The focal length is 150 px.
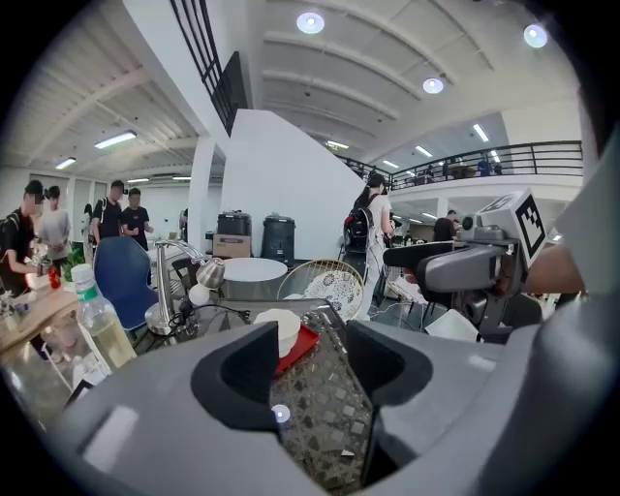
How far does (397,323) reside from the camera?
1.441 meters

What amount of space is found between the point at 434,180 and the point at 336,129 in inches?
175.60

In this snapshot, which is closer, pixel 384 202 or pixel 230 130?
pixel 384 202

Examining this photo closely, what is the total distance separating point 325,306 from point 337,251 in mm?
2985

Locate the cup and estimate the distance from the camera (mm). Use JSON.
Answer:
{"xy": [288, 325], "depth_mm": 311}

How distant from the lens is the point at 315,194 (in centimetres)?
316.4

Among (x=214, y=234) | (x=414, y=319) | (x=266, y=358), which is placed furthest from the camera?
(x=214, y=234)

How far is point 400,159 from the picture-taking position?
573.2 centimetres

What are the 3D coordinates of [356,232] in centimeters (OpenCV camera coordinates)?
(40.6, -14.4, 131.2)

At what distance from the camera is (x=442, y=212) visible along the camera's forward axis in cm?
333.8

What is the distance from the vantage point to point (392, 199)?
201.24 inches

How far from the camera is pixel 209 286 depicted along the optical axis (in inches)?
10.58

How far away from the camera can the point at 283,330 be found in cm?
29.3

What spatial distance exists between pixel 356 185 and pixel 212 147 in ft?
10.448

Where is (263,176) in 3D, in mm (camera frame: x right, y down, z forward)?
(-1019, -1533, 2854)

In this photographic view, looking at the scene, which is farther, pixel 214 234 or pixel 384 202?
pixel 214 234

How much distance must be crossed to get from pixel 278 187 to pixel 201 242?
1.866 metres

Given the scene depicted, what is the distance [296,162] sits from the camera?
2959mm
